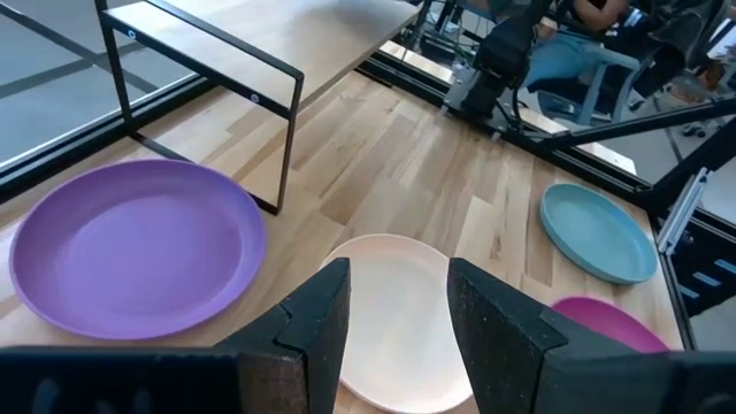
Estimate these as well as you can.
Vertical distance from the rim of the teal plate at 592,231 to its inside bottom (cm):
1.6 centimeters
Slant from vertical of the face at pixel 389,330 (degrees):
89 degrees
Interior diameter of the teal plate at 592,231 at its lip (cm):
17.8 centimeters
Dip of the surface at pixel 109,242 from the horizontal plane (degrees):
2 degrees
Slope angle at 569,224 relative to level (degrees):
1 degree
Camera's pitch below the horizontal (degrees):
44 degrees
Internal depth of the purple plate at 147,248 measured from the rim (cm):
2.4 centimeters
